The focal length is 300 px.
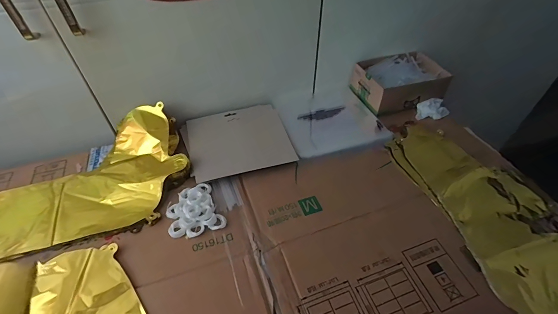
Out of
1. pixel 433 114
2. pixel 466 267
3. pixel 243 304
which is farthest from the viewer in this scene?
pixel 433 114

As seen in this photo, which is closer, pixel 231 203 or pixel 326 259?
pixel 326 259

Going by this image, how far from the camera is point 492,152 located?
0.626 m

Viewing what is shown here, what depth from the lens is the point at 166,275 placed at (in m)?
0.434

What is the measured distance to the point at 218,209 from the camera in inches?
20.09

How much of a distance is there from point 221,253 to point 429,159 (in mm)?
444

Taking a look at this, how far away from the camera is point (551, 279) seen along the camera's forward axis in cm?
44.0

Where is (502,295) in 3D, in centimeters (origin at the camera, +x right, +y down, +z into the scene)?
(32.4, 20.1, 42.9)

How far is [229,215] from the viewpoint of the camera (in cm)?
50.4

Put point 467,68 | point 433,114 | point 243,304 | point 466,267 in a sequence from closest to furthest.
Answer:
point 243,304
point 466,267
point 467,68
point 433,114

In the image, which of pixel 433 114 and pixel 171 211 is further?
pixel 433 114

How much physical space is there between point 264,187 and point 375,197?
0.669ft

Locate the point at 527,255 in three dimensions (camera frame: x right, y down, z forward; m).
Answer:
(0.390, 0.155, 0.465)

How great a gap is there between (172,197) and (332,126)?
14.98 inches

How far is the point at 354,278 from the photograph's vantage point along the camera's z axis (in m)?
0.436

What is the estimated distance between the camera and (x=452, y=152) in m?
0.625

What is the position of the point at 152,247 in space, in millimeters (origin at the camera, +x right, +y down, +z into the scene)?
(-199, 142, 465)

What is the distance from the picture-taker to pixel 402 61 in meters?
0.737

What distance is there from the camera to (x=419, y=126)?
0.662 meters

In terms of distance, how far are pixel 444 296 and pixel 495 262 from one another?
0.116 meters

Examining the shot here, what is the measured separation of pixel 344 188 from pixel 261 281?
23.0cm

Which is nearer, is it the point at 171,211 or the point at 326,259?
the point at 326,259

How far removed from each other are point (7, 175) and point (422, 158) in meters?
0.822
